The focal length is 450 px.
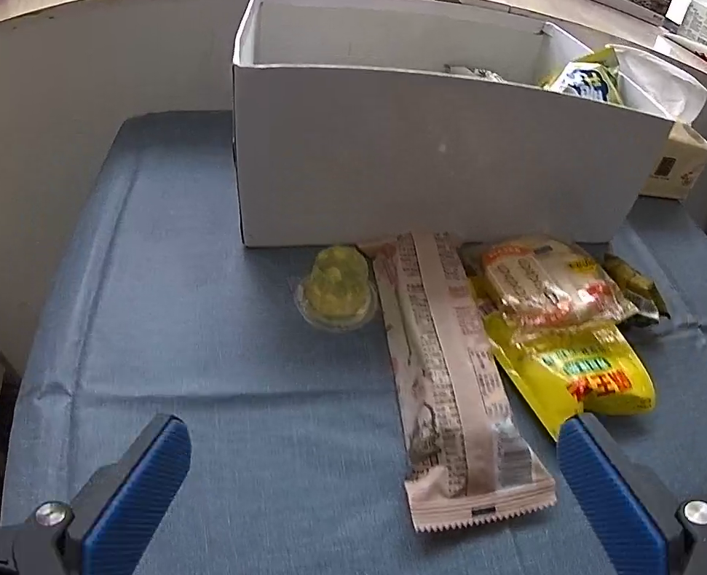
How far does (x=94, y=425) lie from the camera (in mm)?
190

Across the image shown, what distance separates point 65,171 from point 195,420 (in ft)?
1.237

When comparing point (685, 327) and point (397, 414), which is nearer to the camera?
point (397, 414)

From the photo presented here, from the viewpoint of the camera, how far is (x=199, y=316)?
0.793ft

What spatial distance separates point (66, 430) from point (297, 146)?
0.192m

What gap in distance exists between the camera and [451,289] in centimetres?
23.8

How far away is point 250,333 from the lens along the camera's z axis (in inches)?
9.38

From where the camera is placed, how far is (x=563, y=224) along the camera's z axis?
30.2 centimetres

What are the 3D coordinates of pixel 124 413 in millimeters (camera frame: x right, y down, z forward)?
(-115, 62, 197)

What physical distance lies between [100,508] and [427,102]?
22.2cm

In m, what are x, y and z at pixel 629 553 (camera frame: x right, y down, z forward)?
(0.052, 0.052, 0.063)

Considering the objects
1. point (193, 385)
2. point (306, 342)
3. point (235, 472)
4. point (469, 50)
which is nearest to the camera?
point (235, 472)

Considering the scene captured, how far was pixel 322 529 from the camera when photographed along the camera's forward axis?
17.4 cm

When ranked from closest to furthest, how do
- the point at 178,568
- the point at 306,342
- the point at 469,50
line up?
the point at 178,568, the point at 306,342, the point at 469,50

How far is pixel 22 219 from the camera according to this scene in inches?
17.45

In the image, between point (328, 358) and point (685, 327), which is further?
point (685, 327)

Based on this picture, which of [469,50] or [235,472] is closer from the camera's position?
[235,472]

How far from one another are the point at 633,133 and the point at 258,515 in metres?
0.311

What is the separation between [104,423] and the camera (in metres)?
0.191

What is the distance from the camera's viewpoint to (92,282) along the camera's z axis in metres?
0.248

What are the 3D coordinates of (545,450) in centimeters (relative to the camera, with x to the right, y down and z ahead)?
(9.9, 8.5, 20.6)

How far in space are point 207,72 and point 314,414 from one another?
0.334 metres

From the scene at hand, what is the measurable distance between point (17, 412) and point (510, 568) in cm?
26.3
